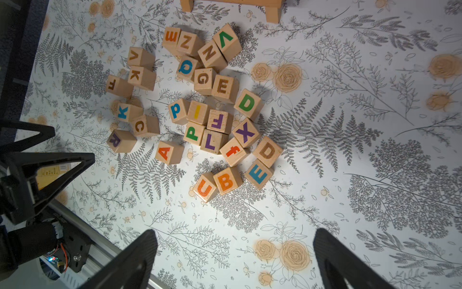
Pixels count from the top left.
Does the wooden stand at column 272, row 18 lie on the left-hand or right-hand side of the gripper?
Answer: right
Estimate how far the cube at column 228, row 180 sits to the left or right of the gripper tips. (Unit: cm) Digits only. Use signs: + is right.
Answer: -0.8
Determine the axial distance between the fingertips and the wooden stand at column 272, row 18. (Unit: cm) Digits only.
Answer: 23.2
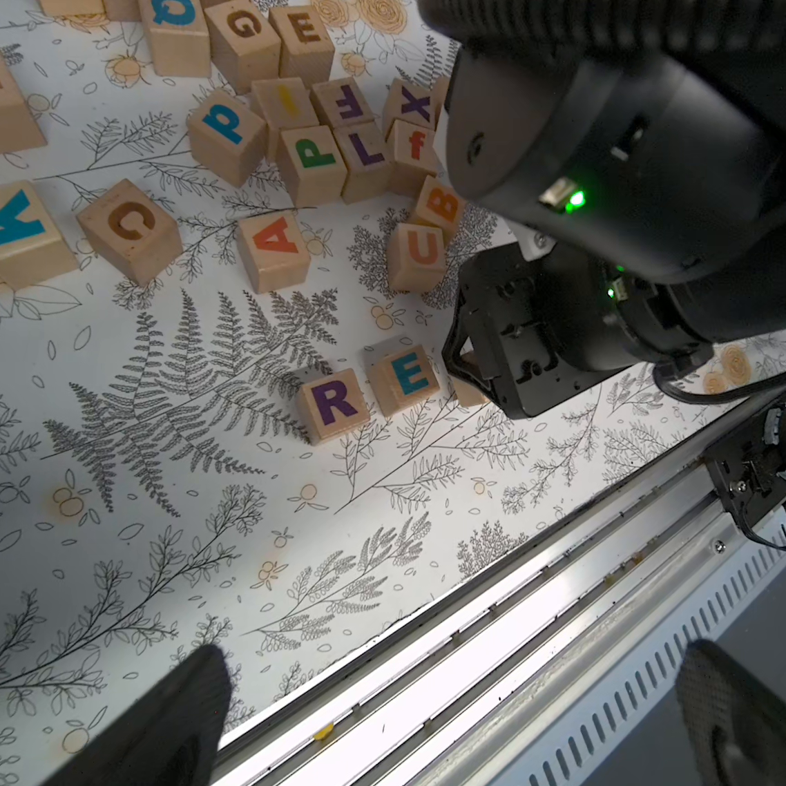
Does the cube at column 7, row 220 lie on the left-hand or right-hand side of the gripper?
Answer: left
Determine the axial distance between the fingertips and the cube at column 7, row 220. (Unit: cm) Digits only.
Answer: 15.2
